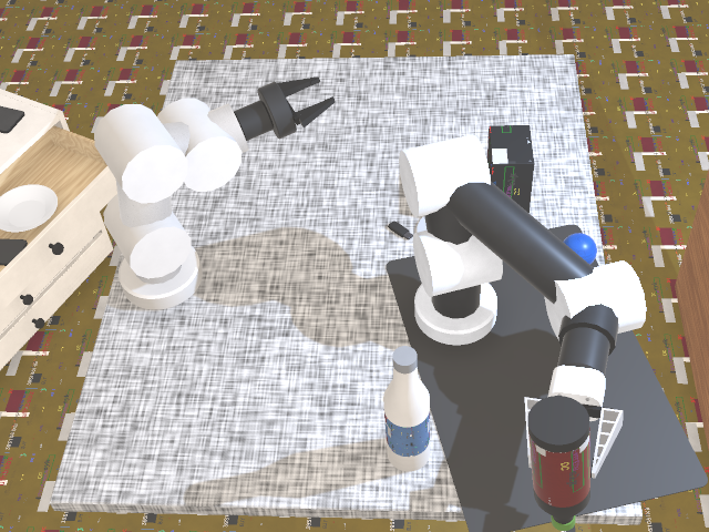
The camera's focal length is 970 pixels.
1. distance camera the bottle @ [407, 413]
(Unit: m)
1.24
2. How far into the scene is the box @ [512, 161], counting from the camera? (Unit: m)
1.51
3. i need the depth for the spot at pixel [578, 190]
(Unit: m)
1.68
